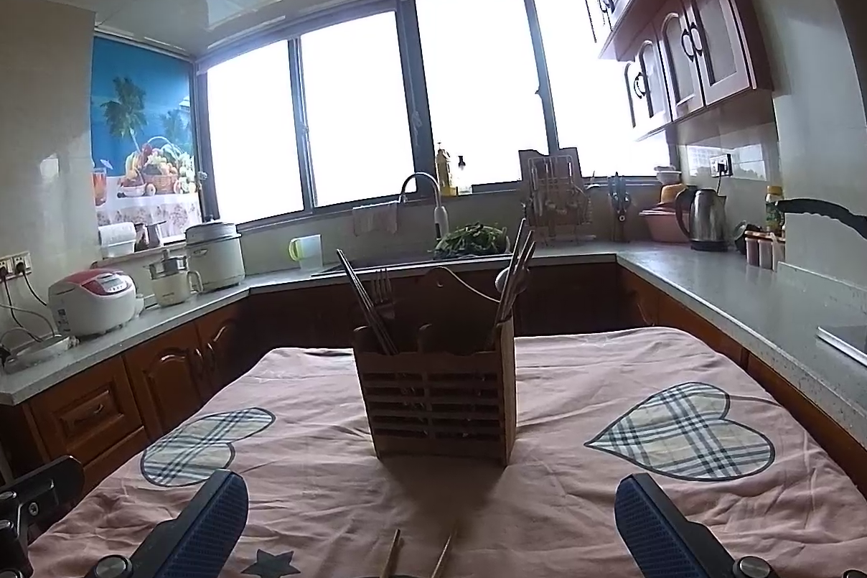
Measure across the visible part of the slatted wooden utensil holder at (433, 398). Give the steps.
Actual size ≈ 18.4 cm
Edges: (431, 272), (438, 455)
Apparent size = √((438 − 431)² + (455 − 272)²) = 183 px
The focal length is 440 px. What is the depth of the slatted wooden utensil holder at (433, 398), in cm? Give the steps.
Distance from the camera = focal length × actual size ÷ apparent size = 440 × 18.4 ÷ 183 = 44.2 cm
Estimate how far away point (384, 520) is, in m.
0.347
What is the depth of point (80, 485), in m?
0.140
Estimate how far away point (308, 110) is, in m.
2.154
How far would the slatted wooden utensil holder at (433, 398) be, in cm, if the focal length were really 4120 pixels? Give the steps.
Distance from the camera = focal length × actual size ÷ apparent size = 4120 × 18.4 ÷ 183 = 414.3 cm
